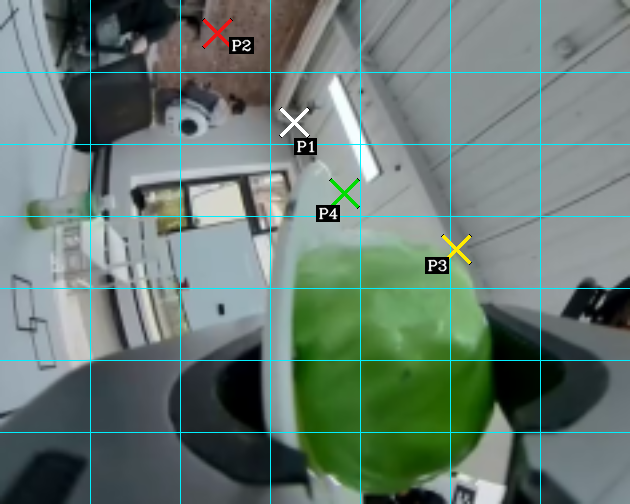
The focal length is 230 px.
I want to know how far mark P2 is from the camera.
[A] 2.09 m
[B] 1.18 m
[A]

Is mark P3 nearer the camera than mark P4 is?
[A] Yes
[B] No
[A]

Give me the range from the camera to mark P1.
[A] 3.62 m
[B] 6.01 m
[A]

